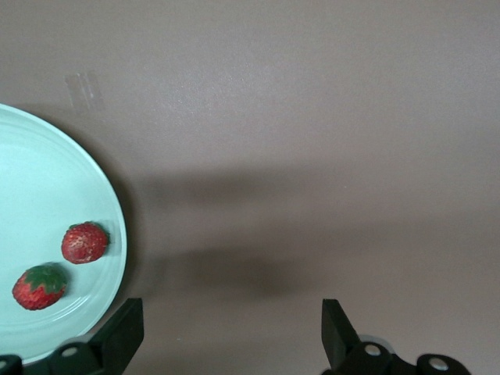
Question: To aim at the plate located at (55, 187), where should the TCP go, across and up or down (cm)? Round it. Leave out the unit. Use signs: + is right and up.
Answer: (-14, 6)

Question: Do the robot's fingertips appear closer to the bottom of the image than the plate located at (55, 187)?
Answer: yes

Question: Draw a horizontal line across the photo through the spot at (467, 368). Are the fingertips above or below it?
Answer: above

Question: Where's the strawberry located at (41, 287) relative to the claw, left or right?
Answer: left

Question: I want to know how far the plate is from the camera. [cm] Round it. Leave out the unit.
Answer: 23

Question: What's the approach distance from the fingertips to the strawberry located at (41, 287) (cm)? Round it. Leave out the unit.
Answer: 5

